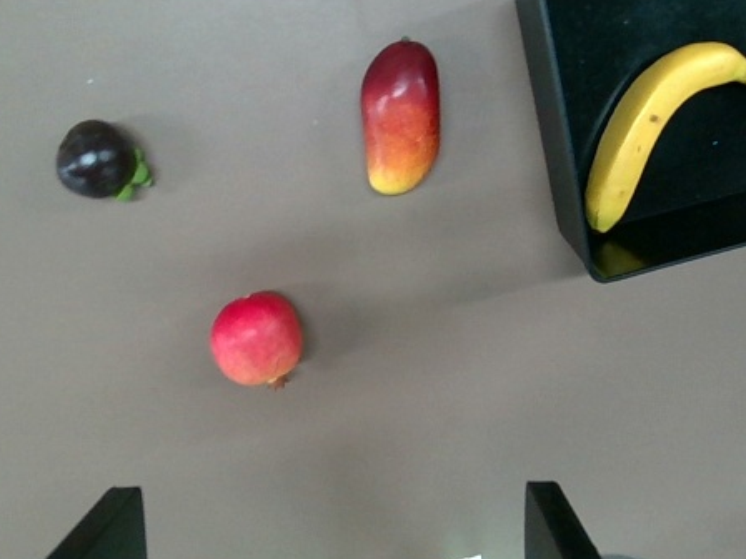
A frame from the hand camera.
What distance lies between the box at 552,115 and the tips of the gripper (cm)? Round it. -> 40 cm
